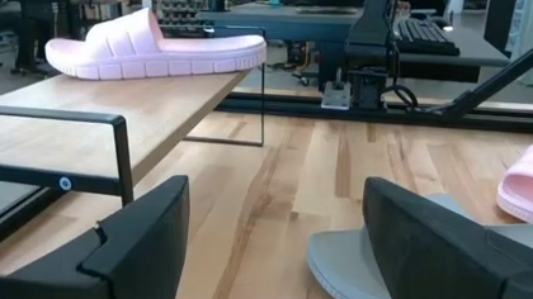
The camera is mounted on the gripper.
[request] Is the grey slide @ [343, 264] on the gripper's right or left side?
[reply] Easy: right.
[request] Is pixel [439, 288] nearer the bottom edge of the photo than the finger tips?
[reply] Yes.
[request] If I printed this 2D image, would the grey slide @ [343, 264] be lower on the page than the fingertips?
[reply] Yes.
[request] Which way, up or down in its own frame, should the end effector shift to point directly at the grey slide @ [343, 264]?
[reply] It's down in the gripper's frame.
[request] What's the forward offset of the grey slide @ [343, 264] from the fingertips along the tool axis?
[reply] That'd be 17.8 centimeters.
